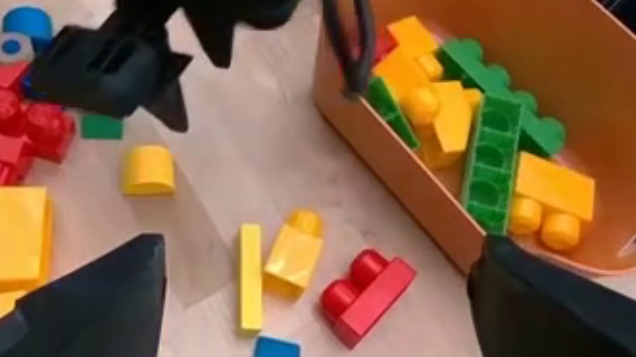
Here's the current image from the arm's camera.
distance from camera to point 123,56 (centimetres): 27.0
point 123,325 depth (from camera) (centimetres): 8.0
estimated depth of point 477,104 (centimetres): 51.1
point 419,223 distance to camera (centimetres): 48.3
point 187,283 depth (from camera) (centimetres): 42.7
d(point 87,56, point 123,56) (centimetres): 1.6
